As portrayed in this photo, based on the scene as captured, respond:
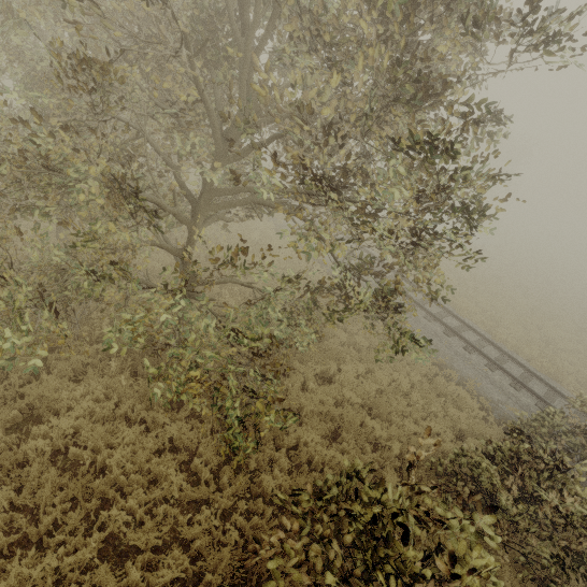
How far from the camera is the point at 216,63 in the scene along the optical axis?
6.70 meters

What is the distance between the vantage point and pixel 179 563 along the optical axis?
5.45 meters

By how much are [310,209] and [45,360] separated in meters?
17.2

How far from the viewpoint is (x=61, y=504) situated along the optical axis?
542cm

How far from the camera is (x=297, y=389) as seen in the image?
918 cm

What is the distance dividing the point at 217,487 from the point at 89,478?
227 cm

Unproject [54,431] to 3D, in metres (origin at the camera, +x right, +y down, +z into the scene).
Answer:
(-4.24, 2.46, 6.12)

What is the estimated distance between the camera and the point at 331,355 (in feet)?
35.1

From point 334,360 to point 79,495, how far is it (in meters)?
7.12

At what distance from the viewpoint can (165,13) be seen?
19.5 ft

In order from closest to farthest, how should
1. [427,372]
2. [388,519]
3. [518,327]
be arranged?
[388,519] < [427,372] < [518,327]

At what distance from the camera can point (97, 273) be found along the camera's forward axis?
4983 mm

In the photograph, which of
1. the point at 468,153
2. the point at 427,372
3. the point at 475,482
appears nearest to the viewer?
the point at 468,153

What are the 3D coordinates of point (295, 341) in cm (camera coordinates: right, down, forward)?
(4, 109, 780)

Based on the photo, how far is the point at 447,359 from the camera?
1305 cm

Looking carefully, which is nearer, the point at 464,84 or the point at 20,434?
the point at 464,84

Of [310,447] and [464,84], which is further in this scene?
[310,447]

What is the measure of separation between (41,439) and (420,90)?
8.02m

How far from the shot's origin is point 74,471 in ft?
20.1

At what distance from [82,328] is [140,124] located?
188 inches

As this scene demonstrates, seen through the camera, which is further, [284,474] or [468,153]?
[284,474]

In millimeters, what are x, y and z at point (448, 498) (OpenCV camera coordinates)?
(3566, 4696, 7887)
